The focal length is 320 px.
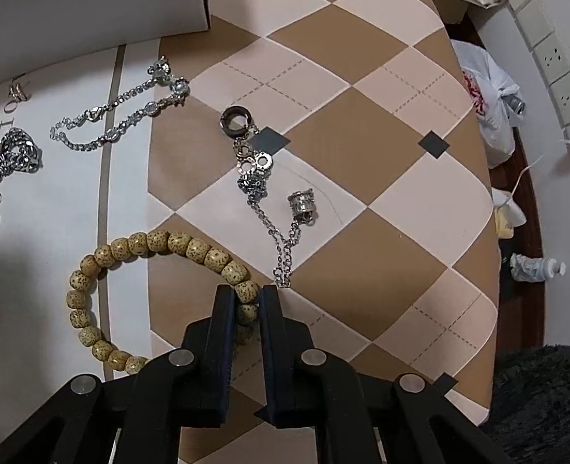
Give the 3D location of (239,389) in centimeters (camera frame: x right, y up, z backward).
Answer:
(-1.8, -6.9, -12.6)

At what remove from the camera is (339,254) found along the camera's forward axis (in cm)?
13.6

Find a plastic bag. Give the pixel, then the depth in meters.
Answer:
(486, 96), 0.454 meters

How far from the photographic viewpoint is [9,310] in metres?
0.116

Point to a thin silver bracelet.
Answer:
(119,111)

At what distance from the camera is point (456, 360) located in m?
0.137

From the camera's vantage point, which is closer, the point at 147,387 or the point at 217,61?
the point at 147,387

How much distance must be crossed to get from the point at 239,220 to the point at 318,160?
0.044 metres

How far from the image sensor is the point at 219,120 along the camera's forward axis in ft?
0.447

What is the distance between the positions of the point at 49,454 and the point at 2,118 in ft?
0.601

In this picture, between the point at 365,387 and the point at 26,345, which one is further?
the point at 26,345

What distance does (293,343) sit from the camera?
0.090 m

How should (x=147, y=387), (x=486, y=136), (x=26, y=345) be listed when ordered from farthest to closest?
(x=486, y=136), (x=26, y=345), (x=147, y=387)

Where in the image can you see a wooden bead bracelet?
[124,248]

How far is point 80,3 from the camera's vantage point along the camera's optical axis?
0.095 meters

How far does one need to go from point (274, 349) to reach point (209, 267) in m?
0.056

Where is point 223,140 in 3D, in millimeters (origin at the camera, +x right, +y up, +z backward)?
(-27, 41, -136)

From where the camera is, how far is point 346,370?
0.074 metres

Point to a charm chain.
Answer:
(259,184)

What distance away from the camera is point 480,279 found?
5.60 inches

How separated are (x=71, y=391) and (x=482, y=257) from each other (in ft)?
0.581
